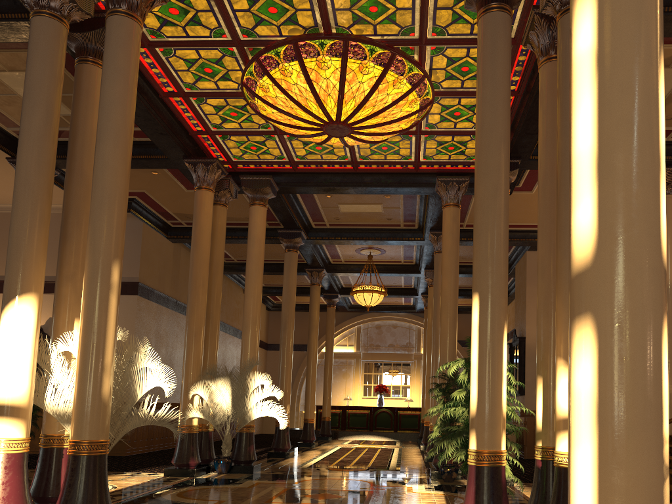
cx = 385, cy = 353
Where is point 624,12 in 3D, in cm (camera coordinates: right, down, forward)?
(90, -128, 214)

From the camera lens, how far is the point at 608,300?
2.06 metres

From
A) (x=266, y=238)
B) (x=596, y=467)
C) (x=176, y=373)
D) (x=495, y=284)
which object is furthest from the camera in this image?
(x=176, y=373)

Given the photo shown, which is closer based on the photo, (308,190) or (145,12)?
(145,12)

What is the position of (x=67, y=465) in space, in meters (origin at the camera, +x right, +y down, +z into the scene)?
(-3.03, 1.09, 5.56)

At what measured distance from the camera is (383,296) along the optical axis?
697 inches

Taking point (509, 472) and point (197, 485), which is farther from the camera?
point (197, 485)

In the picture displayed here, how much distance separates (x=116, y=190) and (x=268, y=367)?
22.2m

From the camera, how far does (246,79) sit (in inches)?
330

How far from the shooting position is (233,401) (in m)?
10.9

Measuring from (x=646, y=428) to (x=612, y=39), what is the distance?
1.45 m

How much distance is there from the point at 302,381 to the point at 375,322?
4.51 meters

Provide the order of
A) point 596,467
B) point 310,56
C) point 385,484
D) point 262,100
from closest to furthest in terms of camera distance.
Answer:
1. point 596,467
2. point 310,56
3. point 262,100
4. point 385,484

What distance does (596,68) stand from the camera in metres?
2.17

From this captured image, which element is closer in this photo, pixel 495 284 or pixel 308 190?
pixel 495 284

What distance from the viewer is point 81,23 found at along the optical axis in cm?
675

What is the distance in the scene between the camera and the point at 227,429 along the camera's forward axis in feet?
35.6

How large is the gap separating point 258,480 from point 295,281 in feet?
21.4

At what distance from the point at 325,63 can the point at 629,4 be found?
20.9 ft

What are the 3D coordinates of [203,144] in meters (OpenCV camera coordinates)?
(-3.40, -3.94, 10.72)

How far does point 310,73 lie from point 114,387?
16.0ft

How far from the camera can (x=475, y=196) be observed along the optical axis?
18.8 feet

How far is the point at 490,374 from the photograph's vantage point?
543cm
